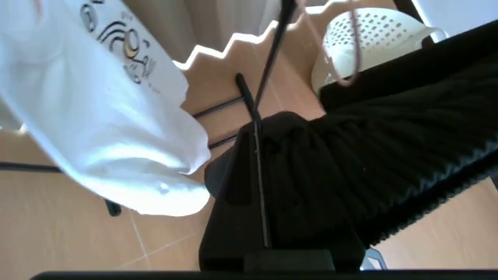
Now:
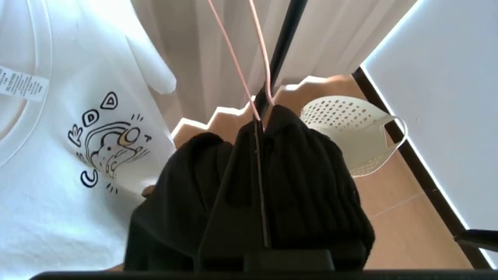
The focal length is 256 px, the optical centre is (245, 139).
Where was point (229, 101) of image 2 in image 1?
[247, 25]
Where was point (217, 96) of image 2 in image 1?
[233, 18]
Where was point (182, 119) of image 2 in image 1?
[196, 46]
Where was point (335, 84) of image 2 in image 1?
[365, 0]
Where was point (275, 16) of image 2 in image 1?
out of view
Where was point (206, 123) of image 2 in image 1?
[222, 50]
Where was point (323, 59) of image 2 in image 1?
out of view
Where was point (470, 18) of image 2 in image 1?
out of view
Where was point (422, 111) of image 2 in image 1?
[468, 22]
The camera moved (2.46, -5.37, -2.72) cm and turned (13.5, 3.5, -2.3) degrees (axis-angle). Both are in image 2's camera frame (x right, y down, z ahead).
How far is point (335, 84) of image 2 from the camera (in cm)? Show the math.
Same point in image 1: (365, 0)
Lens distortion: small
Corrected for the turn = (365, 0) rotated by (-13.5, -3.5, 2.3) degrees = (341, 77)
Parallax in y = 77 − 84 = -7 px, too small to triangulate
Depth by eye ≈ 155.2 cm
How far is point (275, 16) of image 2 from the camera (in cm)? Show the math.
Same point in image 1: out of view, so can't triangulate
Depth by eye ≈ 84.5 cm
